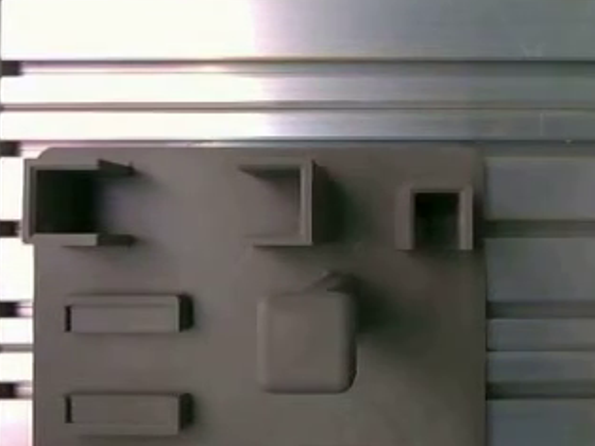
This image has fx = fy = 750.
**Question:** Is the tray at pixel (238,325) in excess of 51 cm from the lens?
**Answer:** no

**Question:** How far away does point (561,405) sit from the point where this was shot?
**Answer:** 35.4 cm

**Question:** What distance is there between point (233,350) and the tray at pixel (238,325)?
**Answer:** 1.2 cm

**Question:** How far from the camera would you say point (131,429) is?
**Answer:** 36.5 cm

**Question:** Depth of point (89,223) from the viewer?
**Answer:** 38.3 cm

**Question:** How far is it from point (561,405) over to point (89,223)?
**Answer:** 24.8 cm

